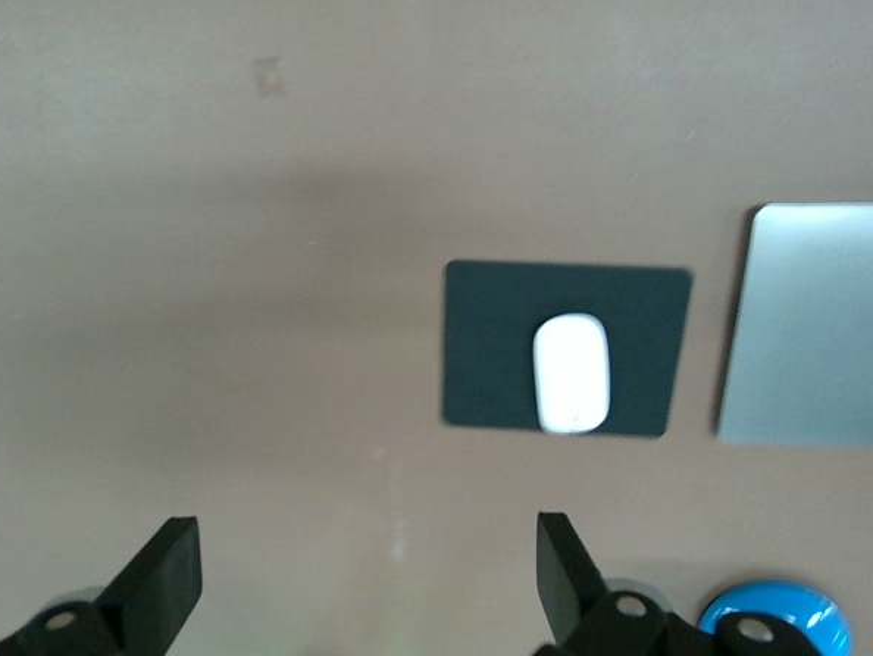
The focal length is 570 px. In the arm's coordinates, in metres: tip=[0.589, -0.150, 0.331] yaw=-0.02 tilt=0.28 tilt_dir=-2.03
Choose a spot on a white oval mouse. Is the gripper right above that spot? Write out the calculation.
White oval mouse: at (570, 343)
Spot straight below the gripper: (442, 248)
Offset right in the picture: about 0.113 m
Offset up in the picture: about -0.081 m
Picture right, in the arm's axes = (cos(yaw), sin(yaw)) = (cos(-0.02), sin(-0.02)) = (1.000, -0.020)
Picture up, in the arm's axes = (-sin(yaw), cos(yaw)) = (0.020, 1.000)
Move = offset right * picture right + offset up * picture up = 0.113 * (1.000, -0.020) + (-0.081) * (0.020, 1.000) = (0.111, -0.083) m
Goal = tip + move = (0.589, -0.150) + (0.111, -0.083) = (0.700, -0.233) m
Distance to move = sqrt(0.111^2 + (-0.083)^2) = 0.139 m
Lined up (within 0.02 m)? 0.139 >= 0.02, so no
